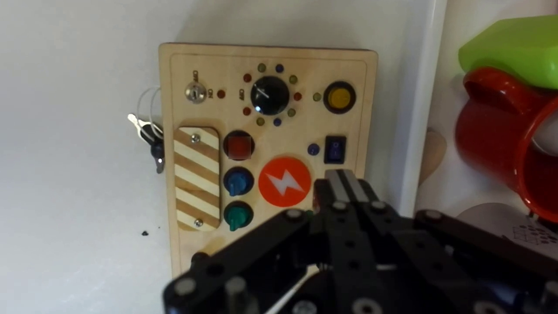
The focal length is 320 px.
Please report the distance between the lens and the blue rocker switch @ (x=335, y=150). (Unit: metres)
0.236 metres
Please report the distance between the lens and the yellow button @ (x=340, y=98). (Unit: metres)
0.225 metres
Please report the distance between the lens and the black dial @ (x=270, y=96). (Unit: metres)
0.215 metres
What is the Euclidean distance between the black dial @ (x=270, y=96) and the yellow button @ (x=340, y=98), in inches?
2.0 inches
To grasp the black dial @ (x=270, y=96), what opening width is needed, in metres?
0.026 metres
